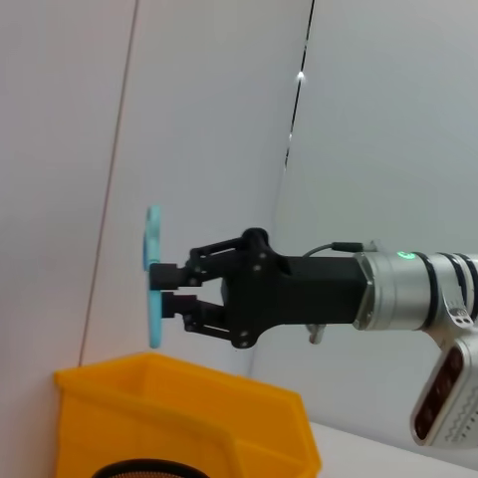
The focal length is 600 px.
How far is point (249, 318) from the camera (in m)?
0.41
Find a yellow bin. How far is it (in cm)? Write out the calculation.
Position in the image: (153, 407)
Edge pixels: (60, 415), (306, 415)
Size in pixels = 306 - 60 = 246 px
True size ≈ 22.5 cm
Distance = focal length × true size / size in pixels = 600 × 22.5 / 246 = 54.9 cm
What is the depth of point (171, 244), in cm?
68.1
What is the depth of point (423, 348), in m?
0.87
